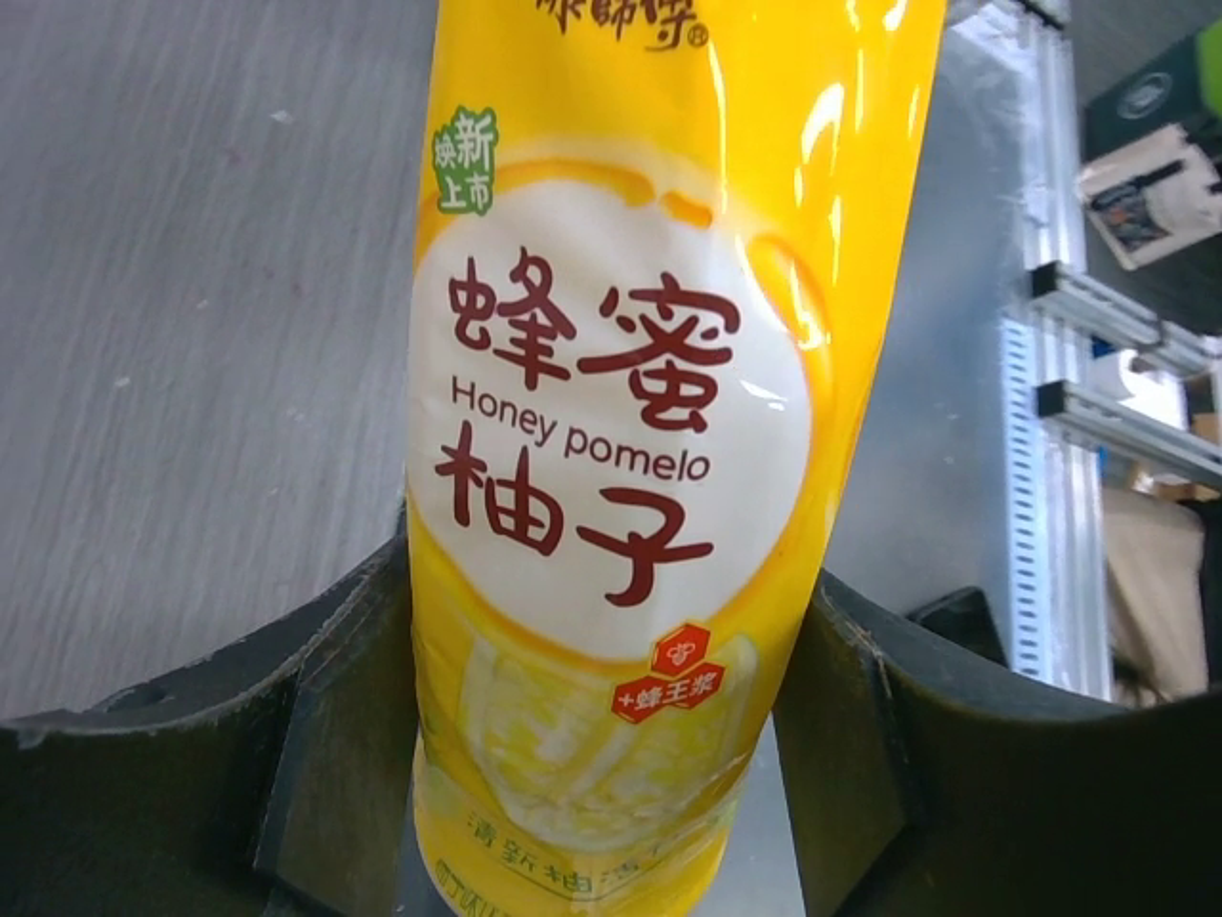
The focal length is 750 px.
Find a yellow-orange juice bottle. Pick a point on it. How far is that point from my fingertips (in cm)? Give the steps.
Where the fingertips would meet: at (595, 554), depth ~ 14.9 cm
Yellow-orange juice bottle: at (669, 182), depth ~ 7.5 cm
Forward = object depth - fingertip depth = 7.5 - 14.9 = -7.4 cm
Right of the fingertips ~ 0.9 cm
Down from the fingertips ~ -4.6 cm
Total distance = sqrt(forward**2 + right**2 + down**2) = sqrt((-7.4)**2 + 0.9**2 + (-4.6)**2) = 8.8 cm
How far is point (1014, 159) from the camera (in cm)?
70.0
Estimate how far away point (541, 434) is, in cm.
8.8
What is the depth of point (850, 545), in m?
0.504
